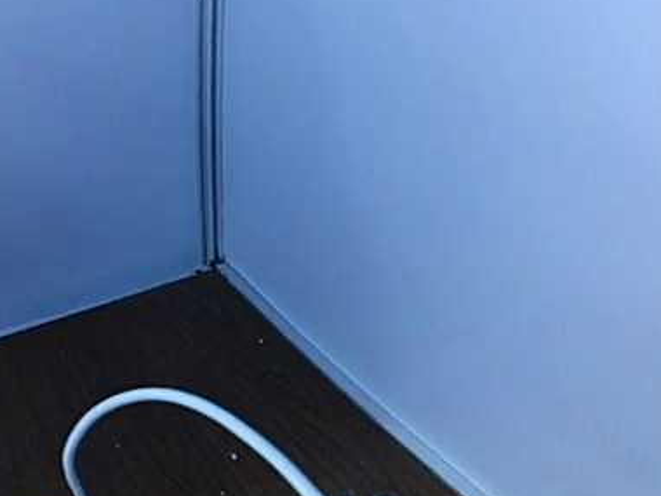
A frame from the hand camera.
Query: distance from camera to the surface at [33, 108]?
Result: Roughly 73 centimetres.
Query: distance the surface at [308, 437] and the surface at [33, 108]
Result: Roughly 57 centimetres.
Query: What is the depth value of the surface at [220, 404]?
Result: Roughly 74 centimetres.
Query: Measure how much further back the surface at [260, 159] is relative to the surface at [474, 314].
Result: Roughly 25 centimetres.
